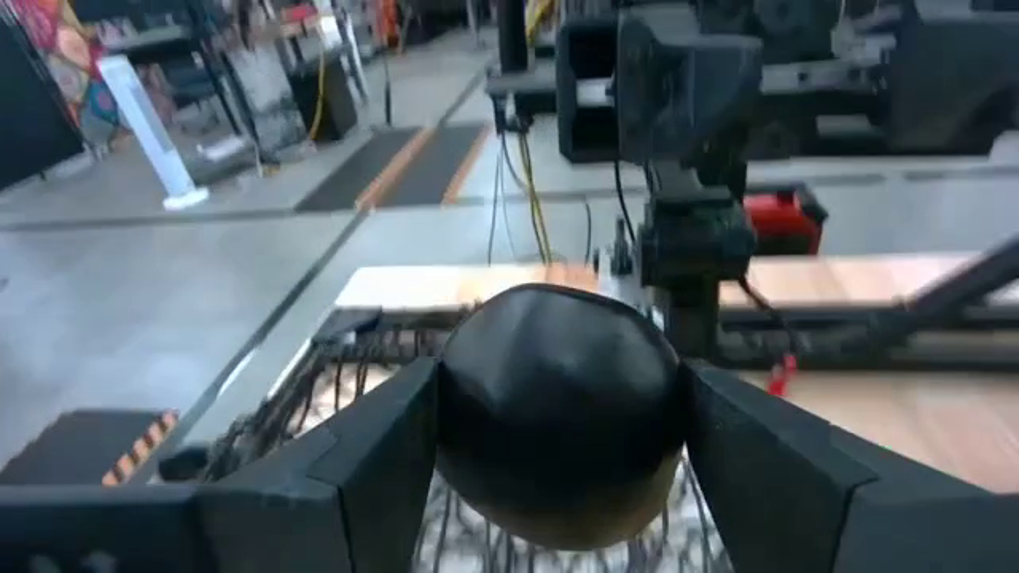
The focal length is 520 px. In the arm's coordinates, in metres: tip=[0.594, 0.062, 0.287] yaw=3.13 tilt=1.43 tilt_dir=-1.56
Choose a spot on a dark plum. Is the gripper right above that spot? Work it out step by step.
Dark plum: at (558, 413)
Going straight down, the gripper lands at: (561, 381)
Offset right in the picture ≈ -0.002 m
Offset up in the picture ≈ -0.017 m
Picture right, in the arm's axes = (cos(yaw), sin(yaw)) = (cos(3.13), sin(3.13)) = (-1.000, 0.012)
Picture up, in the arm's axes = (-sin(yaw), cos(yaw)) = (-0.012, -1.000)
Move = offset right × picture right + offset up × picture up = -0.002 × (-1.000, 0.012) + (-0.017) × (-0.012, -1.000) = (0.002, 0.017) m
New position = tip + move = (0.594, 0.062) + (0.002, 0.017) = (0.596, 0.079) m
Length of the move = √(0.002² + 0.017²) = 0.017 m
Lined up (within 0.02 m)? 0.017 < 0.02, so yes
